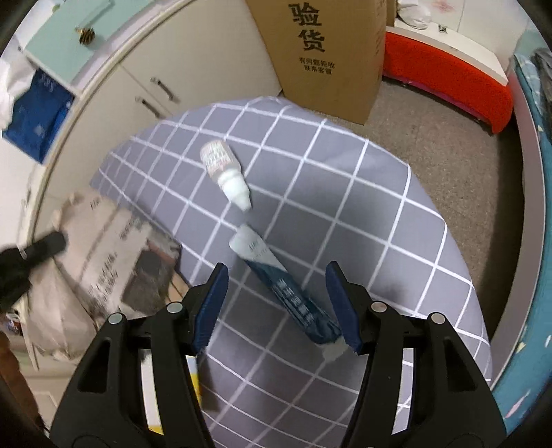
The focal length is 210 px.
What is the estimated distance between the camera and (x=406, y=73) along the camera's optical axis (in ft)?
2.501

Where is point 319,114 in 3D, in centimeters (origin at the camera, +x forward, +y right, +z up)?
(99.1, 21.5, 50.1)

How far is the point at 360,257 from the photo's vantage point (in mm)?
124

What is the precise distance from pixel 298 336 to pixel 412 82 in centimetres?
122.4

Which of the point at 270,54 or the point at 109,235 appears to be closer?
the point at 109,235

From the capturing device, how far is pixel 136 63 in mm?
362

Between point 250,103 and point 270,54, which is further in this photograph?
point 270,54

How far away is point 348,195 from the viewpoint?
0.448 ft

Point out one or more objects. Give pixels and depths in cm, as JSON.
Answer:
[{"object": "flattened blue-and-white tube", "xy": [283, 293], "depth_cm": 12.2}, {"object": "small white plastic dropper bottle", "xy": [224, 169], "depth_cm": 14.6}]

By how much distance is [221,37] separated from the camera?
0.529 meters

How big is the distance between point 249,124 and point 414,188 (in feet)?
0.469

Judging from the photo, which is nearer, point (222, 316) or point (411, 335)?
point (411, 335)

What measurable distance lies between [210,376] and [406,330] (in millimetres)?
148

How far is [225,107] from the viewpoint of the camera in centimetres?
19.2

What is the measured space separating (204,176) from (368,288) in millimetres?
154

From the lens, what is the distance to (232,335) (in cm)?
13.1

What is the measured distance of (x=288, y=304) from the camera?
11.9cm

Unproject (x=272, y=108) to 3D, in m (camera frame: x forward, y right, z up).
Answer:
(0.175, -0.005, 0.093)
